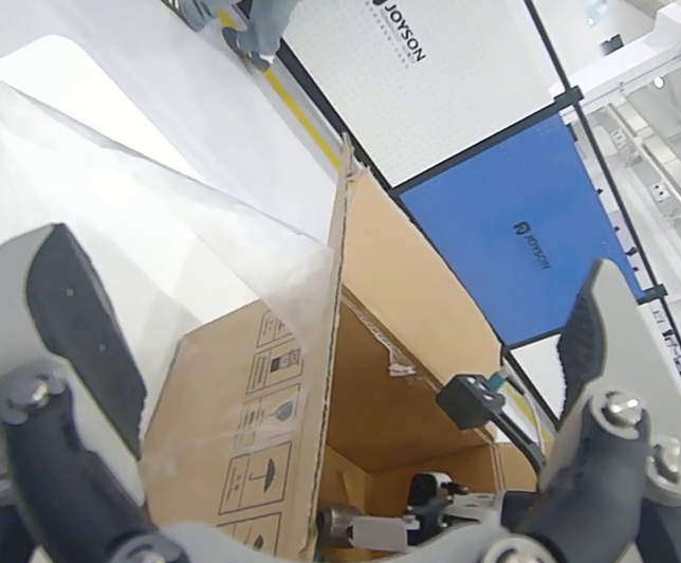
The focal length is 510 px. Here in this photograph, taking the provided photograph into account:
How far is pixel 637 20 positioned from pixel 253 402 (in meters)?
6.372

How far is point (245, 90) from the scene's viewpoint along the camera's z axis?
205.5 centimetres

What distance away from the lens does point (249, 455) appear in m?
0.301

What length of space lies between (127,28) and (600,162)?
223.9 centimetres

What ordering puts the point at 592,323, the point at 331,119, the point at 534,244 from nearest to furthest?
the point at 592,323 → the point at 331,119 → the point at 534,244

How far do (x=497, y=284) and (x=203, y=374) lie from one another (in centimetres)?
289.8

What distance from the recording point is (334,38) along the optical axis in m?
2.230

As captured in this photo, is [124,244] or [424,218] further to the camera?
[424,218]

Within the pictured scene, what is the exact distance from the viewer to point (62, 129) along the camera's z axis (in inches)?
16.54

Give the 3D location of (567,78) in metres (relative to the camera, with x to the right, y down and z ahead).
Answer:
(1.053, -0.939, 2.269)

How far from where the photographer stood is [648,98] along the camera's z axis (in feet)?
18.961

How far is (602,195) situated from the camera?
2.677m

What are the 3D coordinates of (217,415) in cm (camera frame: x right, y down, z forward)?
(-8.3, 9.1, 35.0)

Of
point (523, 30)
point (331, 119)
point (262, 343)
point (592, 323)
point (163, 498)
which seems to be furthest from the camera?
point (331, 119)

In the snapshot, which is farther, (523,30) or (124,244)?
(523,30)

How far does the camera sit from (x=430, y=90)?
2370 mm

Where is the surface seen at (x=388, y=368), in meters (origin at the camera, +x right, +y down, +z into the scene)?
(0.043, 0.076, 0.451)

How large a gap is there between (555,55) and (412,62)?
640mm

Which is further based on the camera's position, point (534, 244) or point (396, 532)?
point (534, 244)

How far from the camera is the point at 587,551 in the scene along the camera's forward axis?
0.222 feet

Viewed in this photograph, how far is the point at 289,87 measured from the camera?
7.894 ft

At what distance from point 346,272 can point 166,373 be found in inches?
6.87

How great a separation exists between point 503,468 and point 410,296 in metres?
0.213
